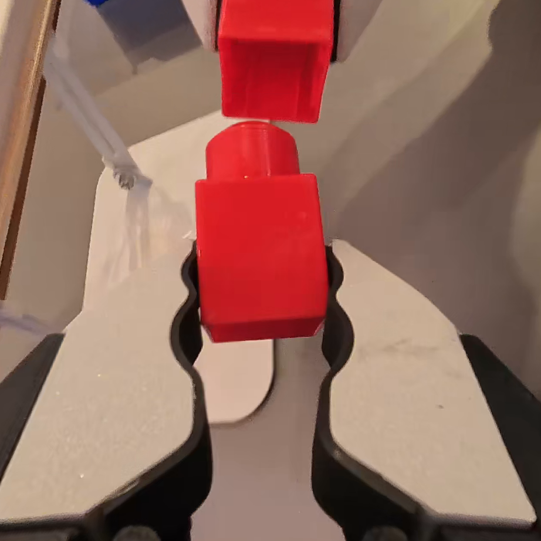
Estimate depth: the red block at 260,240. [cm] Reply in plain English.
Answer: 11.6 centimeters, roughly.
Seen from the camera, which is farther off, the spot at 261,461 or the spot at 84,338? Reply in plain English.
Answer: The spot at 261,461, it's more distant.
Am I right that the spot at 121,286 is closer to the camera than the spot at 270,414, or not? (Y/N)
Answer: Y
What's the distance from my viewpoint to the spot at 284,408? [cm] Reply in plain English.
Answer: Roughly 26.7 centimeters from the viewpoint.
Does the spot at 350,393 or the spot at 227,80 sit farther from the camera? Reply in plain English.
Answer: The more distant is the spot at 227,80.
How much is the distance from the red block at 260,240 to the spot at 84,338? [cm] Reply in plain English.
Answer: I get 4.7 centimeters.
